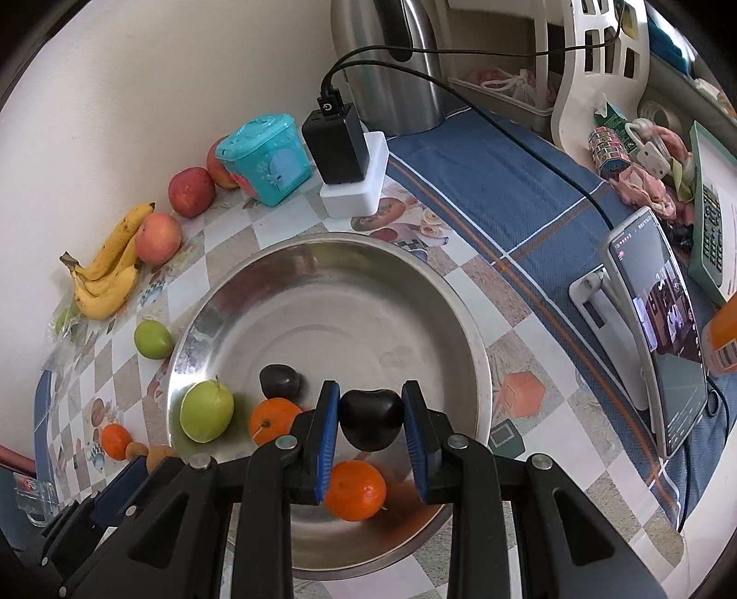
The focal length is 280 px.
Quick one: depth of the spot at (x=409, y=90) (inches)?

Approx. 10.4 inches

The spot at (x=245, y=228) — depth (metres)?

Approx. 0.291 metres

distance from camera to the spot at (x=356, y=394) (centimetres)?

Approx. 11.3 centimetres

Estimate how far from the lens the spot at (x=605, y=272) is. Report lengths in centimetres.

Approx. 15.3 centimetres

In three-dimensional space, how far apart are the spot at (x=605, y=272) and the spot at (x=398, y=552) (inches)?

Approx. 8.9 inches

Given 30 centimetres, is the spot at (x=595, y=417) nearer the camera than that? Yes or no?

Yes

